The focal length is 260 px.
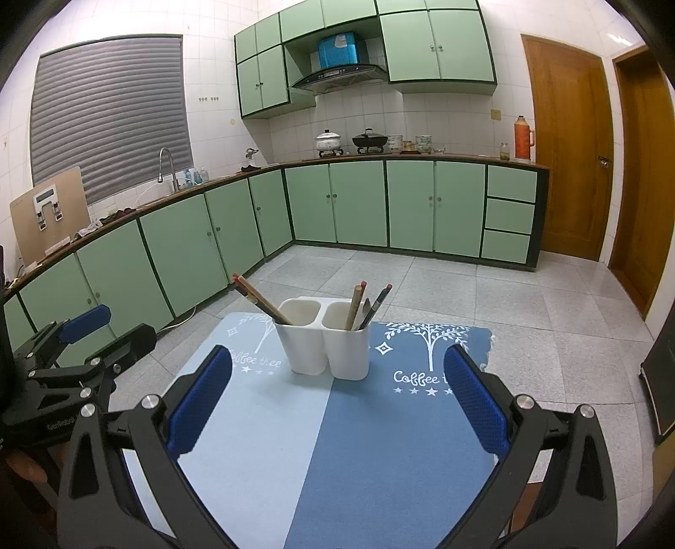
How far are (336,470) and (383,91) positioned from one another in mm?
2522

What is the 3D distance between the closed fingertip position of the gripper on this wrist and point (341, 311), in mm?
287

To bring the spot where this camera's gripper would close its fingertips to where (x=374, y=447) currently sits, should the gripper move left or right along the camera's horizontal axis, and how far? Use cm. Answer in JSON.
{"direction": "right", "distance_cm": 4.9}

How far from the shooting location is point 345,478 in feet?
0.86

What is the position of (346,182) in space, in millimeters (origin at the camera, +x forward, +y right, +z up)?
(1933, 64, 736)

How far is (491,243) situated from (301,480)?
184.8 centimetres

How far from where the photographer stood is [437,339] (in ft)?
1.56

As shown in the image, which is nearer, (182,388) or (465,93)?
(182,388)

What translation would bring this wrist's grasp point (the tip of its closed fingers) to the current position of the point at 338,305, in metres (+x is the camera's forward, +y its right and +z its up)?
(0.289, -0.001, -0.011)

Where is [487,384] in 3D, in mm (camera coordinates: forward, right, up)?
(80, 57, -41)

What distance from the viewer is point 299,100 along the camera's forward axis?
1.97 meters

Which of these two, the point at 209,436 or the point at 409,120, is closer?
the point at 209,436

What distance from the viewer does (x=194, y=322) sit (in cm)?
147.2

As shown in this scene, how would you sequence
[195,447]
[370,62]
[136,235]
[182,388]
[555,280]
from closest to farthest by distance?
[182,388], [195,447], [136,235], [555,280], [370,62]

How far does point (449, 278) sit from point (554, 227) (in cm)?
128.4

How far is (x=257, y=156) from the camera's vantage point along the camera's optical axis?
2.47m

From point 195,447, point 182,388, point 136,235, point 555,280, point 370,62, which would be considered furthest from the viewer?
point 370,62

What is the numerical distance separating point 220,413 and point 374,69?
2.14m

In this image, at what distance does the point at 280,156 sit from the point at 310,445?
9.563 feet

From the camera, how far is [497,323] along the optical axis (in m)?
1.18

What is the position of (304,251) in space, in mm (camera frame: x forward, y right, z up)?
(2283, -301, 218)

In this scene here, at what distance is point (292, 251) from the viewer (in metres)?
2.31

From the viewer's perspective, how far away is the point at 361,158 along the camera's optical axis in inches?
70.11

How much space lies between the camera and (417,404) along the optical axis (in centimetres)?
35.6

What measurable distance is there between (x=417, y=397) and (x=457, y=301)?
1179 mm

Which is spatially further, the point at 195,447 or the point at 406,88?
the point at 406,88

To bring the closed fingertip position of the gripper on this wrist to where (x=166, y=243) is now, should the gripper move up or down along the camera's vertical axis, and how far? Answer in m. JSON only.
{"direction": "up", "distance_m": 0.235}
